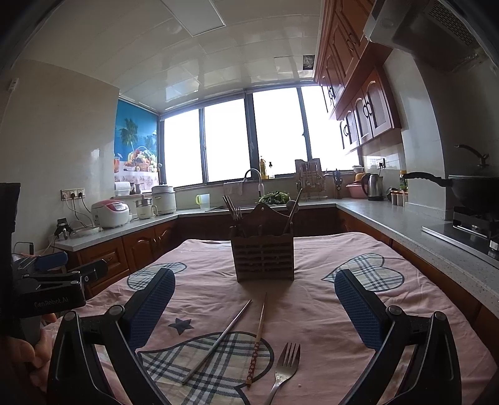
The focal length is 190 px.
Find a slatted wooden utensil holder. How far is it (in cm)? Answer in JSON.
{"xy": [264, 260], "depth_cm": 44.3}
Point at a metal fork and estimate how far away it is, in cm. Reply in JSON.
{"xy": [285, 367], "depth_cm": 18.4}
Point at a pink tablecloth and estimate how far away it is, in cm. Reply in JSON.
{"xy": [312, 311], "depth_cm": 29.9}
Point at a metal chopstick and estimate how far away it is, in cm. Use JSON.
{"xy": [218, 340], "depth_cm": 24.4}
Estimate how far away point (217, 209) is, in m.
1.863
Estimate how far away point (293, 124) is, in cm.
214.3
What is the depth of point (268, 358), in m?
0.205
